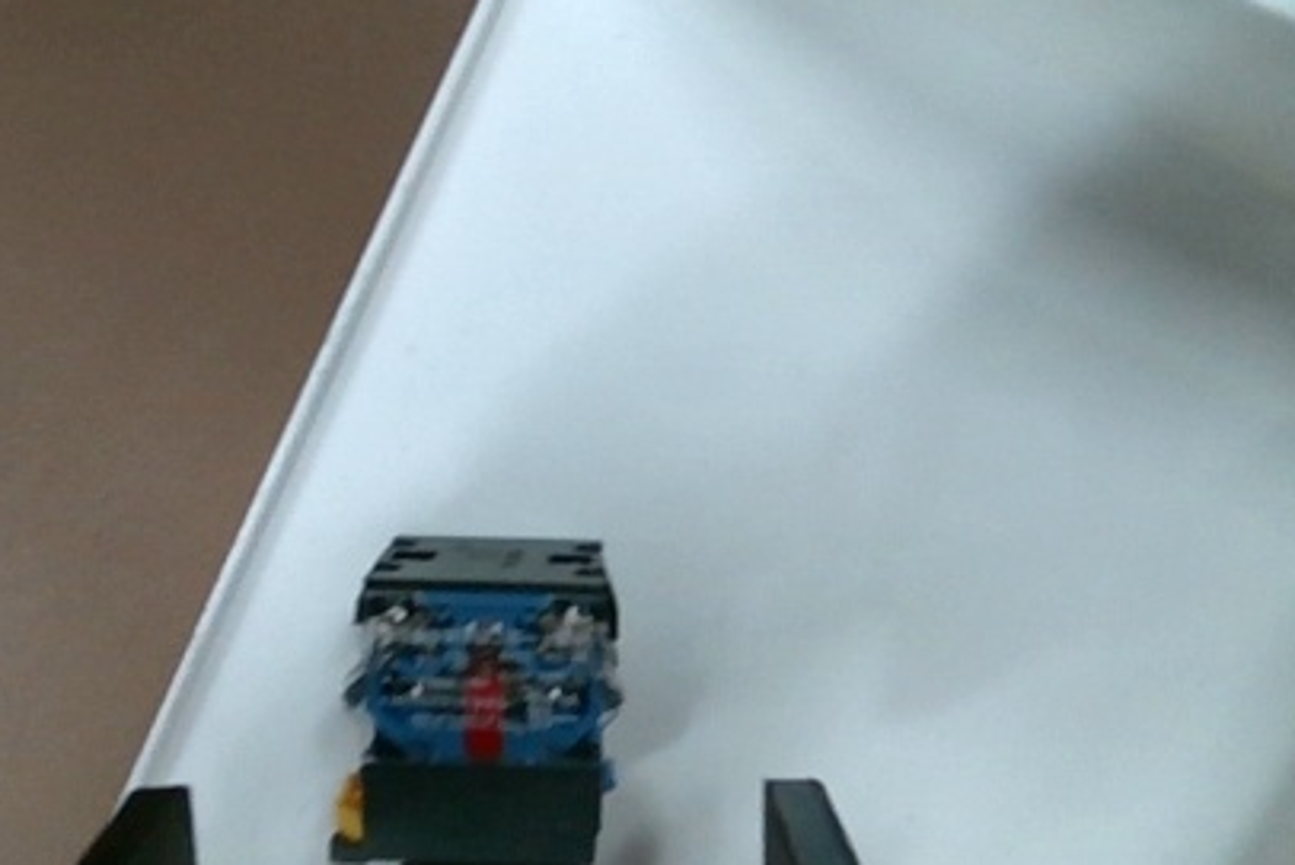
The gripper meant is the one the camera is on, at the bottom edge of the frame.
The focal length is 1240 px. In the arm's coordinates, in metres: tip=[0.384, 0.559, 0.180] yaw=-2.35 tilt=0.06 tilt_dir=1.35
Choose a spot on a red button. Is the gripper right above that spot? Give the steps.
Red button: at (480, 707)
Spot straight below the gripper: (478, 824)
Error right in the image: about 0.000 m
Error up in the image: about 0.016 m
Image right, in the arm's axes = (cos(yaw), sin(yaw)) = (cos(-2.35), sin(-2.35)) = (-0.703, -0.711)
Image up, in the arm's axes = (-sin(yaw), cos(yaw)) = (0.711, -0.703)
Move = error right * image right + error up * image up = 0.000 * (-0.703, -0.711) + 0.016 * (0.711, -0.703) = (0.011, -0.011) m
Goal = tip + move = (0.384, 0.559) + (0.011, -0.011) = (0.395, 0.548) m
Length of the move = sqrt(0.011^2 + (-0.011)^2) = 0.016 m
Lined up (within 0.02 m)? 0.016 < 0.02, so yes
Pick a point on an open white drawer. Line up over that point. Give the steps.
Open white drawer: at (1060, 403)
Spot straight below the gripper: (478, 824)
Error right in the image: about 0.087 m
Error up in the image: about 0.050 m
Image right, in the arm's axes = (cos(yaw), sin(yaw)) = (cos(-2.35), sin(-2.35)) = (-0.703, -0.711)
Image up, in the arm's axes = (-sin(yaw), cos(yaw)) = (0.711, -0.703)
Move = error right * image right + error up * image up = 0.087 * (-0.703, -0.711) + 0.050 * (0.711, -0.703) = (-0.026, -0.097) m
Goal = tip + move = (0.384, 0.559) + (-0.026, -0.097) = (0.358, 0.462) m
Length of the move = sqrt((-0.026)^2 + (-0.097)^2) = 0.100 m
Lined up before moving (within 0.02 m)? 0.100 >= 0.02, so no
